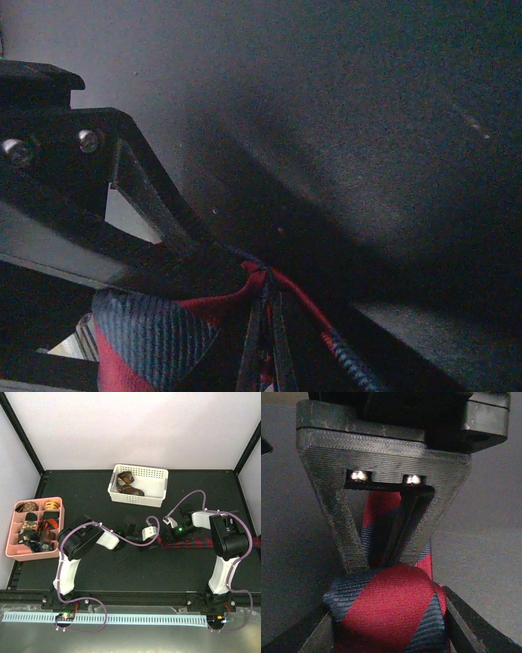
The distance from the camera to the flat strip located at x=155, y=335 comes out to 8 centimeters.
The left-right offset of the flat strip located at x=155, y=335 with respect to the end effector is 3 centimeters to the left.
